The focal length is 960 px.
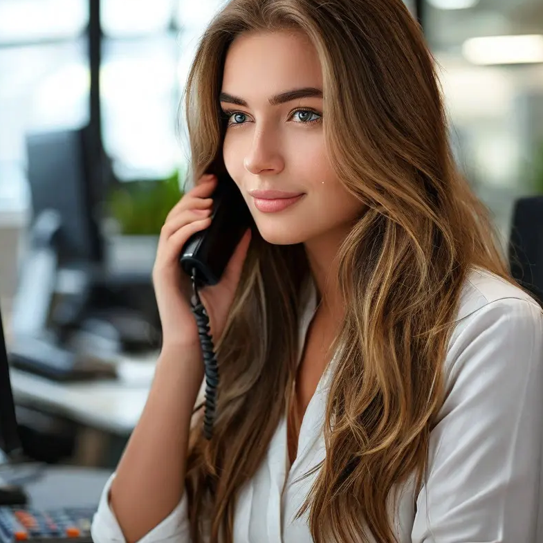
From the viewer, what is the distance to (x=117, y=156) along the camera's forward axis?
6.39 meters

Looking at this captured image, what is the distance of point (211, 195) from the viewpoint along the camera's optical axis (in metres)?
1.46

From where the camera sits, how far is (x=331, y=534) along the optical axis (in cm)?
116

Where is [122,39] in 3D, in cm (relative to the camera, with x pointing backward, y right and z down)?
(-632, -98, -151)

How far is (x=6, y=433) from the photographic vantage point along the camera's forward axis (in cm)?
136

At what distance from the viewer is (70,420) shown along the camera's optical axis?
2567 millimetres

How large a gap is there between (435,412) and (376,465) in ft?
0.33

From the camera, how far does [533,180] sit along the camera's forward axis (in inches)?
257

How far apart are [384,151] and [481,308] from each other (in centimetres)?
23

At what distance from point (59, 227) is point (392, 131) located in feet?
5.76

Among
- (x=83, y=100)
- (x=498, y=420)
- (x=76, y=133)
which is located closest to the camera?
(x=498, y=420)

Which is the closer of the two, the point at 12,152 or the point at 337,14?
the point at 337,14

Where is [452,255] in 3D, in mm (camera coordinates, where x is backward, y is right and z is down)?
(-1168, 221, -19)

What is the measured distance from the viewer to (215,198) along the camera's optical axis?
1.45m

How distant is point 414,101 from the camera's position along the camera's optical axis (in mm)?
1174

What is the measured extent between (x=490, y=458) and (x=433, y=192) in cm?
36

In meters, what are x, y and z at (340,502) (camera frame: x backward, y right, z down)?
(-1.15, 0.08, 0.28)

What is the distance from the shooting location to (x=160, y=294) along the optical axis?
144cm

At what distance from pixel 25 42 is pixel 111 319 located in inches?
143

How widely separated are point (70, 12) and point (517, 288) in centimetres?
568

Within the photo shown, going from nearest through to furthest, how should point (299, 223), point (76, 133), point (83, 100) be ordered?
point (299, 223) < point (76, 133) < point (83, 100)

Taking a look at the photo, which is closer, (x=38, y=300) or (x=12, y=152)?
(x=38, y=300)

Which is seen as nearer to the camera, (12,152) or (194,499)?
(194,499)
